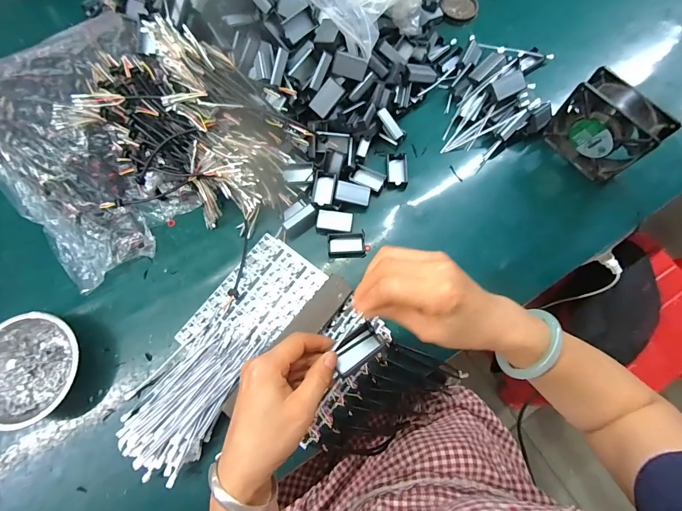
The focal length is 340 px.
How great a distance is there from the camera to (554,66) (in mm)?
608

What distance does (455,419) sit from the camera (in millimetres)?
509

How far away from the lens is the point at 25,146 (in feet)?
1.486

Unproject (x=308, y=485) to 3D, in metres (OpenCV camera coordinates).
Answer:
(-0.048, 0.342, 0.512)

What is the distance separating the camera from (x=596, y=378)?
33.4 cm

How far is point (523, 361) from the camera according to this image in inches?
12.31

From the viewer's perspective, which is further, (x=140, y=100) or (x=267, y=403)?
(x=140, y=100)

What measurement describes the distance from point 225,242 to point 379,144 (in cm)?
28.2

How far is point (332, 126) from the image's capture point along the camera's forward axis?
1.695ft

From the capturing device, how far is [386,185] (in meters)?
0.523

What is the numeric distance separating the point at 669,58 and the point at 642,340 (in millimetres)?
509

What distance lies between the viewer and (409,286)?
0.264 meters

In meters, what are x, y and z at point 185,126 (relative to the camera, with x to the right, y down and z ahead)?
(-0.208, -0.172, 0.459)

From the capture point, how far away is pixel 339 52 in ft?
1.576

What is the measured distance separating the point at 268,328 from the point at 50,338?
0.291 meters

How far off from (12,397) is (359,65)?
63.2 centimetres

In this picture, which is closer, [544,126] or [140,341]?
[140,341]

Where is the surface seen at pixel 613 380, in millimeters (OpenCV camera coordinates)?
(262, 120, 331)

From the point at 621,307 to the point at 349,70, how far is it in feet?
2.134

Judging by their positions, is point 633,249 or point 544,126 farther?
point 633,249

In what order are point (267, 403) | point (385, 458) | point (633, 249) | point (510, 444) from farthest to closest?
1. point (633, 249)
2. point (510, 444)
3. point (385, 458)
4. point (267, 403)

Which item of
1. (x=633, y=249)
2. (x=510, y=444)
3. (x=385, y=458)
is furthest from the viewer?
(x=633, y=249)

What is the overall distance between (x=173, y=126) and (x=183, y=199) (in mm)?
109
